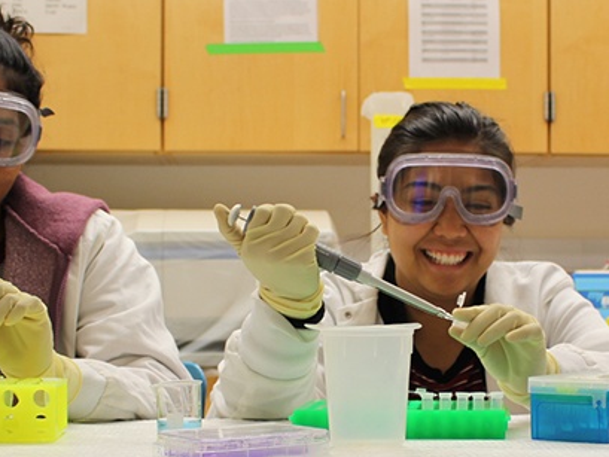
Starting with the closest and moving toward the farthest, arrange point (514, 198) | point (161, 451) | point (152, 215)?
point (161, 451) → point (514, 198) → point (152, 215)

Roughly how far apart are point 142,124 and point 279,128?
37 centimetres

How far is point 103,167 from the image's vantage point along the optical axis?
3.55 meters

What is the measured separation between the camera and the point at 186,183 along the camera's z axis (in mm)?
3527

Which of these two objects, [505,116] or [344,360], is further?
[505,116]

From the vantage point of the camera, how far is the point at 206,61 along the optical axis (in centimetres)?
320

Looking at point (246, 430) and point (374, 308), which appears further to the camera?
point (374, 308)

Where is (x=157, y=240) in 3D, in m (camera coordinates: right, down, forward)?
(-0.36, 0.03, 2.92)

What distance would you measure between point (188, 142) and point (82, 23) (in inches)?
16.9

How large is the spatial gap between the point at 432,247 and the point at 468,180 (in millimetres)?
121

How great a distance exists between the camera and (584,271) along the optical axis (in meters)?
3.22

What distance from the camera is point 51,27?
10.5 ft

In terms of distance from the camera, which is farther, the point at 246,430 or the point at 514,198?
the point at 514,198

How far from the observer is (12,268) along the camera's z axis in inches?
74.5

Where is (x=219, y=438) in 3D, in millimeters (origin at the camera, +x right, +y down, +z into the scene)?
(-78, 195, 1086)

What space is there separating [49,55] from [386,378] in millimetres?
2261

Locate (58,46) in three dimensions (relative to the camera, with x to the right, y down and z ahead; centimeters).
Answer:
(-66, -49, 320)

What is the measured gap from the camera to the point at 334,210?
3.54 metres

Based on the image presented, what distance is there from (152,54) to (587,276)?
52.2 inches

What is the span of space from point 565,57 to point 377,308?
158 cm

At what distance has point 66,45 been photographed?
3.20 meters

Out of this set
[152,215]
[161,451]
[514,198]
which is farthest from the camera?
[152,215]

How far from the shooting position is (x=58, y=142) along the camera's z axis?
3220 mm
